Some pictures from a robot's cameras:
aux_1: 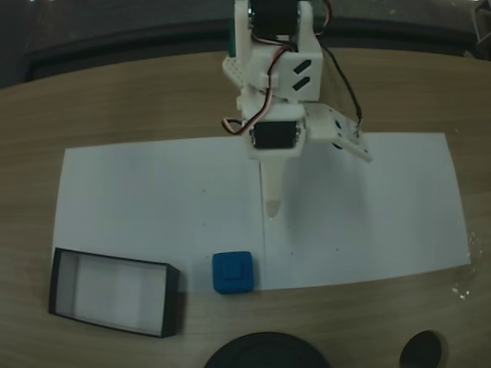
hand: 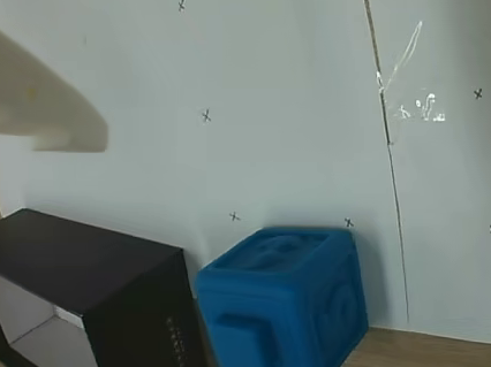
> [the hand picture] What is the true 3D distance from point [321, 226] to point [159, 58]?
~157mm
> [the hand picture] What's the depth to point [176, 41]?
Estimated at 199mm.
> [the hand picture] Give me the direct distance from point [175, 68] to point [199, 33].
I'd say 28mm.
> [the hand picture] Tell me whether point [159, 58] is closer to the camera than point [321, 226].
nope
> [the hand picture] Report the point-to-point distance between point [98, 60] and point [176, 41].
About 76mm apart.
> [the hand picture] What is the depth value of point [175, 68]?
It's 205mm away.
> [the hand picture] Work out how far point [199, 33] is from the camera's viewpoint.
I'd say 190mm.
